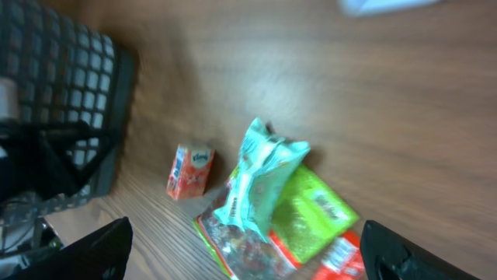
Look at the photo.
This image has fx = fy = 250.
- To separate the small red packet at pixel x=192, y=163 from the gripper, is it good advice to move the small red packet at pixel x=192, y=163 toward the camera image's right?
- No
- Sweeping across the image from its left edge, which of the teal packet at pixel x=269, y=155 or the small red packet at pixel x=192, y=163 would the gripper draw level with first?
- The small red packet
